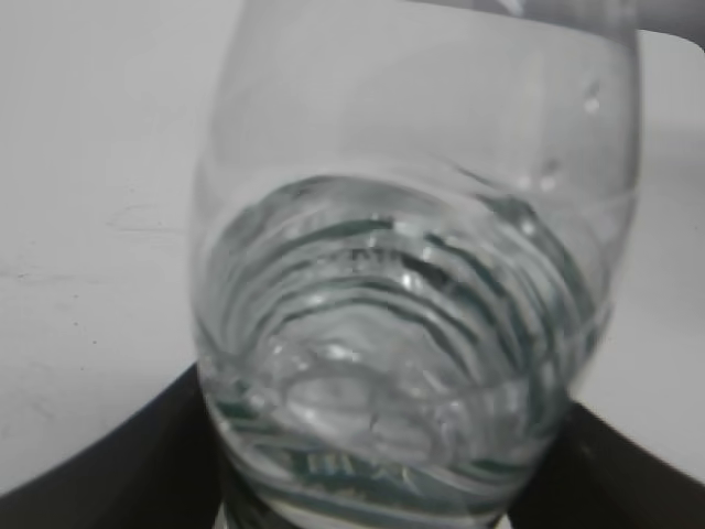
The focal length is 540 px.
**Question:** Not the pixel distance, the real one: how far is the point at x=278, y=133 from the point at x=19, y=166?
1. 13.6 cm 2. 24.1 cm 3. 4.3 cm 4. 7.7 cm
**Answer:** 1

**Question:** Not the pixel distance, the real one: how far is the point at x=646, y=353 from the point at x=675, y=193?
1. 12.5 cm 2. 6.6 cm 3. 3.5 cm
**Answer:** 1

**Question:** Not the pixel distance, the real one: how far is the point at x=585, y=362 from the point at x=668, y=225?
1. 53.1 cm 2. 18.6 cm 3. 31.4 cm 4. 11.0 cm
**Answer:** 4

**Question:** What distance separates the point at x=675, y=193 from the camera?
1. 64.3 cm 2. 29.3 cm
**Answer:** 2

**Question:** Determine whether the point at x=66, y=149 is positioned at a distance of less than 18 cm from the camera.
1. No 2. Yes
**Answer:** 1

